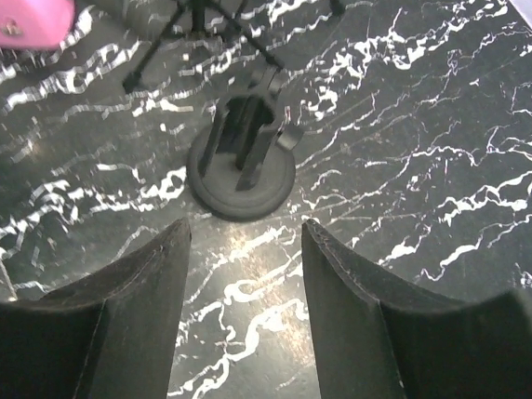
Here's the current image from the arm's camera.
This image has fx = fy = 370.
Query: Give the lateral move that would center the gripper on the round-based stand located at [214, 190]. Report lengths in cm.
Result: 3.4 cm to the left
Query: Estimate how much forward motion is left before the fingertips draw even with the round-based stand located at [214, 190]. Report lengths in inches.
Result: Approximately 5.9 in
